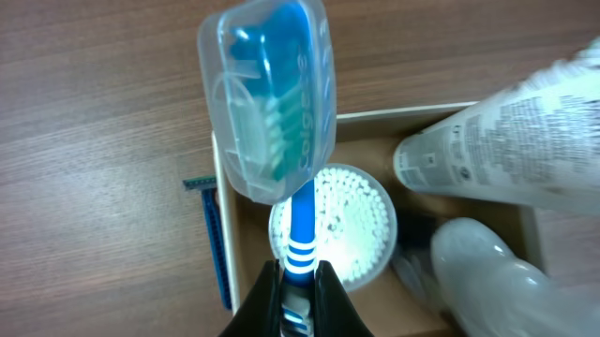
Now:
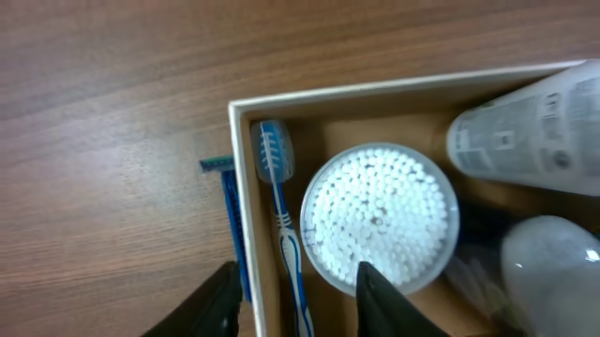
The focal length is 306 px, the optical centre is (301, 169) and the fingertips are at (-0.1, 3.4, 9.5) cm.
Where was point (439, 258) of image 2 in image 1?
[383, 257]
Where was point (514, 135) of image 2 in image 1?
[435, 156]
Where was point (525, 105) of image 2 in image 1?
[441, 133]
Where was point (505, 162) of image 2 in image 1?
[433, 177]
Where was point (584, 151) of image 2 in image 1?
[476, 166]
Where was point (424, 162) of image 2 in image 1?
[369, 179]
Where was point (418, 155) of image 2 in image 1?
[364, 173]
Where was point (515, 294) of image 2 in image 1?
[442, 282]
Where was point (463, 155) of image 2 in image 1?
[405, 173]
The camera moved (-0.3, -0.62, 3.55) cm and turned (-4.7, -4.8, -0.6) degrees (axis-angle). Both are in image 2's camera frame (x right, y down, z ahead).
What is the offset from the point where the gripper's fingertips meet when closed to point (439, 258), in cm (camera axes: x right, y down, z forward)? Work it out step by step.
Match in image 1: (383, 257)
Lens distortion: small
With the camera's turn undone = (383, 257) rotated by (4.7, 4.8, 0.6) degrees = (408, 233)
Parallax in x = 408 - 439 = -31 px
Pixels from centre = 408 - 301 = 107 px
Depth = (focal length × move right - pixels from centre × move ahead) / parallax = (306 × (-0.3) - 107 × 3.55) / (-31) = (-91.8 - 379.85) / (-31) = -471.65 / (-31) = 15.2 cm
Right of the camera = (x - centre x) × depth / focal length = (439 - 301) × 15.2 / 306 = 6.9 cm
Down from the camera = (y - centre y) × depth / focal length = (258 - 169) × 15.2 / 306 = 4.4 cm
Offset = (right, down, depth) - fingertips = (6.9, 4.4, 15.2) - (-0.1, 3.4, 9.5) = (7.0, 1.0, 5.7) cm
Between the fingers? no
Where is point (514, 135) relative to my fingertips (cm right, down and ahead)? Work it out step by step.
Match in image 1: (435, 156)
Lens distortion: small
With the camera's turn undone = (435, 156) rotated by (4.7, 4.8, 0.6) degrees = (468, 131)
Parallax in x = 468 - 514 = -46 px
Pixels from centre = 468 - 301 = 167 px
Depth = (focal length × move right - pixels from centre × move ahead) / parallax = (306 × (-0.3) - 167 × 3.55) / (-46) = (-91.8 - 592.85) / (-46) = -684.65 / (-46) = 14.9 cm
Right of the camera = (x - centre x) × depth / focal length = (514 - 301) × 14.9 / 306 = 10.4 cm
Down from the camera = (y - centre y) × depth / focal length = (135 - 169) × 14.9 / 306 = -1.7 cm
Offset = (right, down, depth) - fingertips = (10.4, -1.7, 14.9) - (-0.1, 3.4, 9.5) = (10.5, -5.1, 5.4) cm
Between the fingers? no
